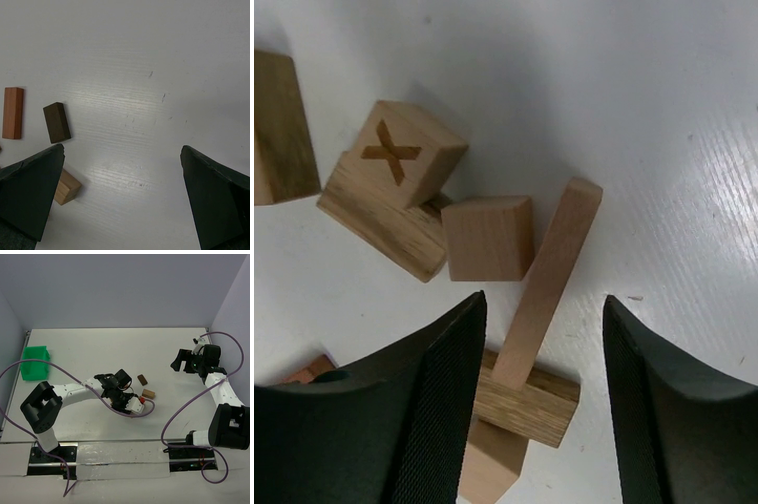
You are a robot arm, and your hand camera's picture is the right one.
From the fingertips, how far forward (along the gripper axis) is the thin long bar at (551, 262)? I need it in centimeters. 1.9 centimeters
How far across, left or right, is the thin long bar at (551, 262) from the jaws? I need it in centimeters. 0.3 centimeters right
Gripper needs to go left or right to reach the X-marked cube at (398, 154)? left
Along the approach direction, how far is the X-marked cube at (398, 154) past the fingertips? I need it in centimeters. 4.5 centimeters
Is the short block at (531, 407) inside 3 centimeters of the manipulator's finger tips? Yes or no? no
